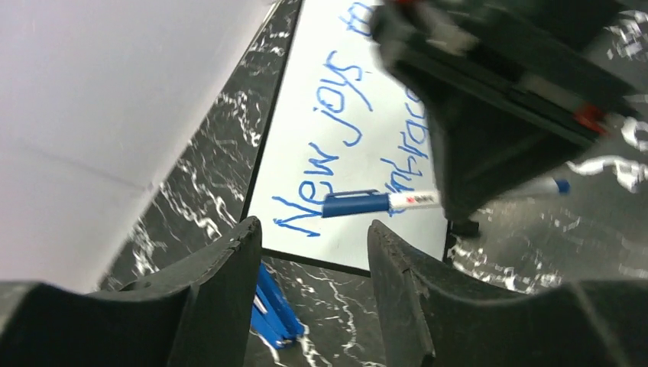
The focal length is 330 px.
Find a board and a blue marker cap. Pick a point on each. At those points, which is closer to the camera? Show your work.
Board: pixel (347, 143), depth ≈ 30.2 cm
Blue marker cap: pixel (349, 202), depth ≈ 19.6 cm
Comparison: 19.6 < 30.2
Closer: blue marker cap
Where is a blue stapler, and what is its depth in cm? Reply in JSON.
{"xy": [275, 323], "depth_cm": 40.0}
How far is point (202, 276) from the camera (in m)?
0.081
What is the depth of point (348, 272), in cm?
28.9
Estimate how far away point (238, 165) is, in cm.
56.8
